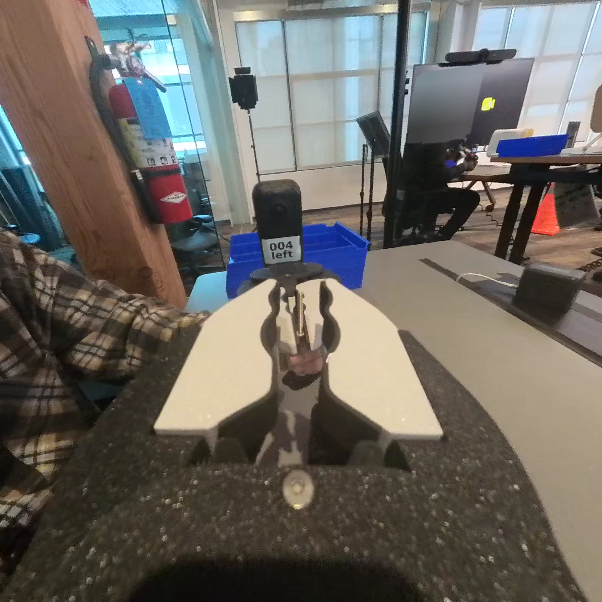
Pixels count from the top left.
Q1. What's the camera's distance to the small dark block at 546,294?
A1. 0.462 m

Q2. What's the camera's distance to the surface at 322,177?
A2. 5.005 m

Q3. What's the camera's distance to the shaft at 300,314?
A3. 0.165 m

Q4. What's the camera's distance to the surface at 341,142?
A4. 4.826 m

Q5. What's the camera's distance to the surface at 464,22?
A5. 4.057 m

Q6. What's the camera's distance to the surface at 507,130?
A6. 2.406 m

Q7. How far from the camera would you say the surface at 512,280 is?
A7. 0.561 m

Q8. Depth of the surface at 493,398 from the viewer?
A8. 0.315 m

